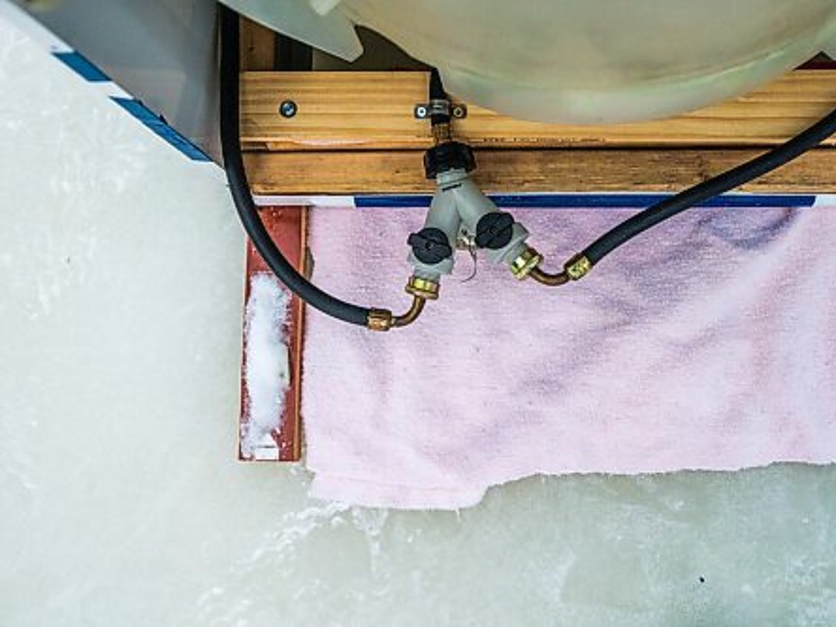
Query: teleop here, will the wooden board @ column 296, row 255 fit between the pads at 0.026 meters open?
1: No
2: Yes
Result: 1
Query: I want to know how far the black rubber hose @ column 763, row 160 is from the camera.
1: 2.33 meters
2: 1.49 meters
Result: 2
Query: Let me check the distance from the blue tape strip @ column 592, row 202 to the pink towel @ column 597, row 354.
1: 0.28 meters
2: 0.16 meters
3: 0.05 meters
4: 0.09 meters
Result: 2
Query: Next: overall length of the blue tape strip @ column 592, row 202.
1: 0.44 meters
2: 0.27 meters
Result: 1
